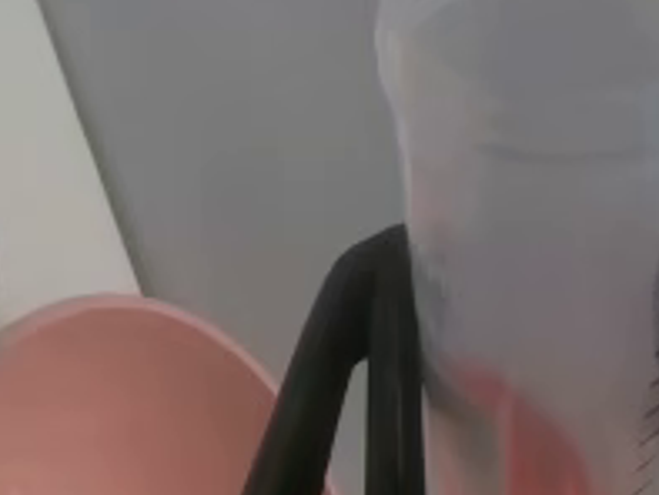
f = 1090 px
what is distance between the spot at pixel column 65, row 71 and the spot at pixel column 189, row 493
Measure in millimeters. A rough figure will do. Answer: 143 mm
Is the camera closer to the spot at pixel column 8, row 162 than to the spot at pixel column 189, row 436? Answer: nope
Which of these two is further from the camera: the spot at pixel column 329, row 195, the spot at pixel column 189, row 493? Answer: the spot at pixel column 329, row 195
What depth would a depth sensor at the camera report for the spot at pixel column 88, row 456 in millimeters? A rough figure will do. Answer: 255 mm
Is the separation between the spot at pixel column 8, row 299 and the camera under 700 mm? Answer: yep
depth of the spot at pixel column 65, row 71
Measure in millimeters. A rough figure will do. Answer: 343 mm
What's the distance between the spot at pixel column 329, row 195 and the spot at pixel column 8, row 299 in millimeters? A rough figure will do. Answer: 92 mm
